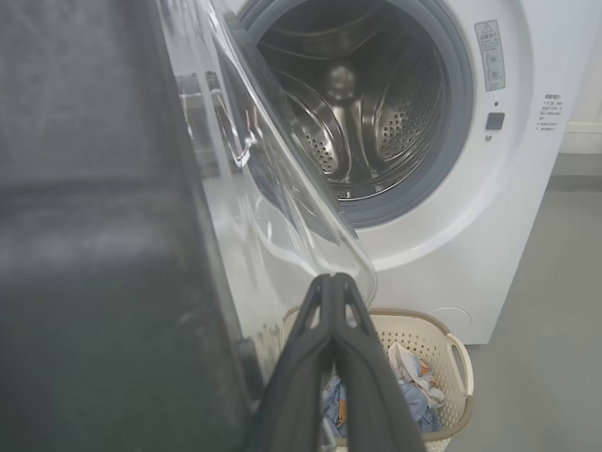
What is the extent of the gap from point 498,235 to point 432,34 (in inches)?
11.92

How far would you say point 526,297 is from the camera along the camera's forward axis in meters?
0.75

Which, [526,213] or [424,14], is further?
[526,213]

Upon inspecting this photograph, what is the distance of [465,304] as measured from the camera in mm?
574

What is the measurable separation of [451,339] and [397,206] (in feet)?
0.73

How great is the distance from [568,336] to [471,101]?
0.57 meters

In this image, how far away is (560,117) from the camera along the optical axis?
39.1cm

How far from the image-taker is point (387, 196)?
50.6 centimetres

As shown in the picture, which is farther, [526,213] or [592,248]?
[592,248]

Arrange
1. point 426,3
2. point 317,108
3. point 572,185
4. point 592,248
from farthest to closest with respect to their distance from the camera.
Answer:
point 572,185 → point 592,248 → point 317,108 → point 426,3

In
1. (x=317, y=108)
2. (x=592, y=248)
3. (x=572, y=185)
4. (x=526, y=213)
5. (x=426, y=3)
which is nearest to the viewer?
(x=426, y=3)

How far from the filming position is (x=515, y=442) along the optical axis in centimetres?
49.5

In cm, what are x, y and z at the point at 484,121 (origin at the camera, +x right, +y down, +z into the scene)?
(23.6, -13.6, 41.5)

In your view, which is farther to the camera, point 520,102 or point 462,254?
point 462,254

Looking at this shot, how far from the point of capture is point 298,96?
26.72 inches

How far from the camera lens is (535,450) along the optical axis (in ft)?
1.57

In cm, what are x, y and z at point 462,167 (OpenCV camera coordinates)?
(22.4, -8.2, 45.3)

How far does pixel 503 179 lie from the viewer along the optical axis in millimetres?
444

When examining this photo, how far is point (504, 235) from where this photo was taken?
0.49 m

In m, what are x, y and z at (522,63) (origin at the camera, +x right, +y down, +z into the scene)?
(0.261, -0.193, 0.370)

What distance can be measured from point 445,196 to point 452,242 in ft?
0.25

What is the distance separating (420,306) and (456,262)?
0.357ft

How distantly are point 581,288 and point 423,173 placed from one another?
0.63m
